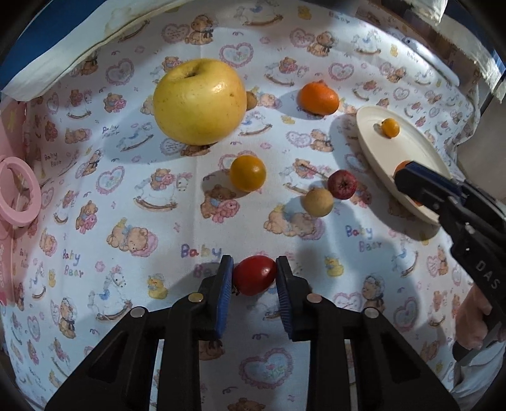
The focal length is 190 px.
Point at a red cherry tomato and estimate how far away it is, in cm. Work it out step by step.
Position in the image: (253, 274)
Edges: (238, 290), (270, 258)
Size in pixels = √((270 - 238)² + (290 - 258)²) = 45 px
Actual size ≈ 2.8 cm
Distance = focal length · actual size / size in pixels = 190 · 2.8 / 45 = 11.8 cm
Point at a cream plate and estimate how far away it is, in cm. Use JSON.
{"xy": [383, 153], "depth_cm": 19.7}
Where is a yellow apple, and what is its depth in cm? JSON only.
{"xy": [199, 100], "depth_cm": 12.2}
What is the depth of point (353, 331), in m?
0.060
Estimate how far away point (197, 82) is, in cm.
11.8
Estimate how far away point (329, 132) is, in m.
0.206
